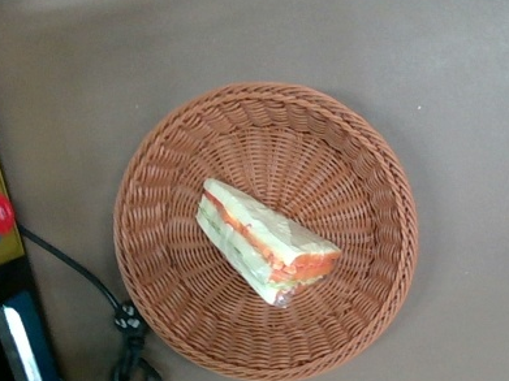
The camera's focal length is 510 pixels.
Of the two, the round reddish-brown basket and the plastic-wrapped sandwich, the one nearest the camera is the plastic-wrapped sandwich.
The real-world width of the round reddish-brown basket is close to 0.289 metres.
